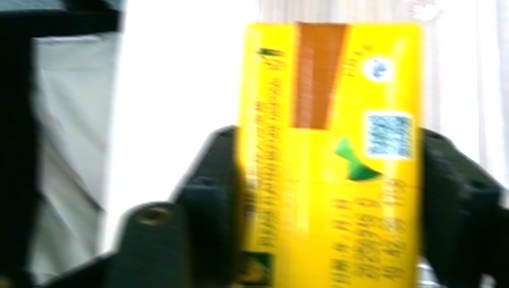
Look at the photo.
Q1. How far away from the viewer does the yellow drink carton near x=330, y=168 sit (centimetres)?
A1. Measured from the camera, the yellow drink carton near x=330, y=168 is 6.6 cm away.

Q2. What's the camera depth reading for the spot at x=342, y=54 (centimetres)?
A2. Measured from the camera, the spot at x=342, y=54 is 6.9 cm away.

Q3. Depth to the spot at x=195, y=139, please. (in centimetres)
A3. Measured from the camera, the spot at x=195, y=139 is 19.8 cm away.

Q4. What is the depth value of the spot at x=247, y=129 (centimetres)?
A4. The distance from the camera to the spot at x=247, y=129 comes out to 7.2 cm.

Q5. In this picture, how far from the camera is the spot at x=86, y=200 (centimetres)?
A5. Measured from the camera, the spot at x=86, y=200 is 31.5 cm away.

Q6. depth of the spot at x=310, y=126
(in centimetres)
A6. The distance from the camera to the spot at x=310, y=126 comes out to 6.7 cm.

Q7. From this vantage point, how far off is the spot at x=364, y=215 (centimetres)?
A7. In camera coordinates, the spot at x=364, y=215 has a depth of 6.5 cm.

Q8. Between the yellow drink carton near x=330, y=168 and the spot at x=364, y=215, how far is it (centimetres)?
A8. The actual distance between the spot at x=364, y=215 and the yellow drink carton near x=330, y=168 is close to 1.0 cm.

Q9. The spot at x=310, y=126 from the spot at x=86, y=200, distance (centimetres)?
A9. As the crow flies, the spot at x=310, y=126 to the spot at x=86, y=200 is 29.2 cm.

